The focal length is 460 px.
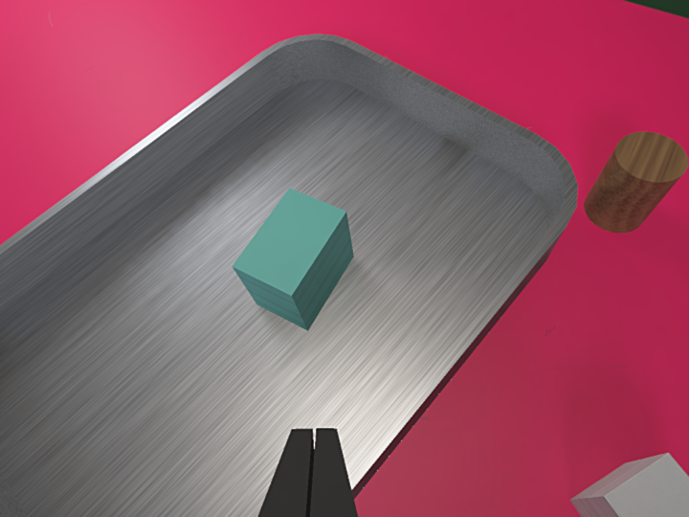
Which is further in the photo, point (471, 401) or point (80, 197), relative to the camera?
point (80, 197)

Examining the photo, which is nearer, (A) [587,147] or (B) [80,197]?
(B) [80,197]

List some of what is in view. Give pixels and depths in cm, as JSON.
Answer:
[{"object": "cylinder", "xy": [634, 181], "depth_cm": 21.2}, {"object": "tray", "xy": [182, 341], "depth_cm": 23.6}, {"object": "block", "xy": [297, 258], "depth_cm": 20.4}]

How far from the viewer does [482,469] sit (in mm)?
197

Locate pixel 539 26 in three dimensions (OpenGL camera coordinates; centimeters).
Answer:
(13.9, 16.6, -33.1)

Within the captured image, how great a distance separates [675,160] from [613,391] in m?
0.11

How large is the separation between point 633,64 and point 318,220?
24.7cm

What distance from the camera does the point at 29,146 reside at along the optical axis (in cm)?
32.2

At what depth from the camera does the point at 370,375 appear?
0.22m

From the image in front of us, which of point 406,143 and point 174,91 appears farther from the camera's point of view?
point 174,91

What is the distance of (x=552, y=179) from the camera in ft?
0.78

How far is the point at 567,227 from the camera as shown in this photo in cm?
24.9

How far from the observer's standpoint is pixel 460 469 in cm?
19.8

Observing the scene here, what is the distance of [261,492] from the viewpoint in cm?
19.8

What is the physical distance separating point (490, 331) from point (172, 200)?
197mm

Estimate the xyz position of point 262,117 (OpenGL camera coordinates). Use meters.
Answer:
(-0.055, 0.094, -0.309)

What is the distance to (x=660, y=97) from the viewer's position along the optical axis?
0.29 meters

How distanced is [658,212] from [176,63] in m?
0.34
